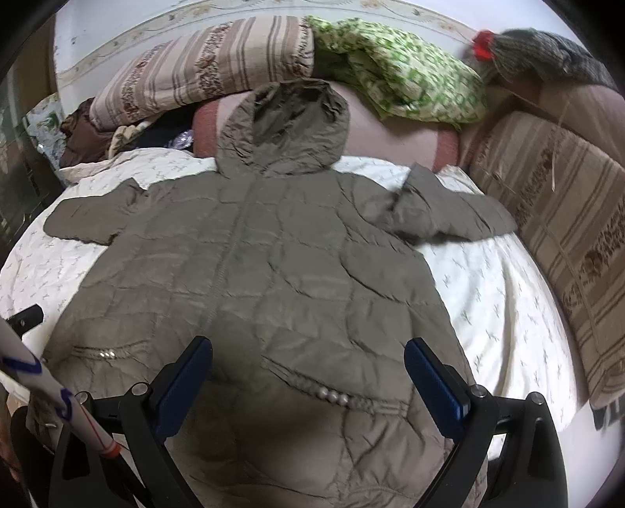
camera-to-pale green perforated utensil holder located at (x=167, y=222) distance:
Not found
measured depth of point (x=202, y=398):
0.17 m
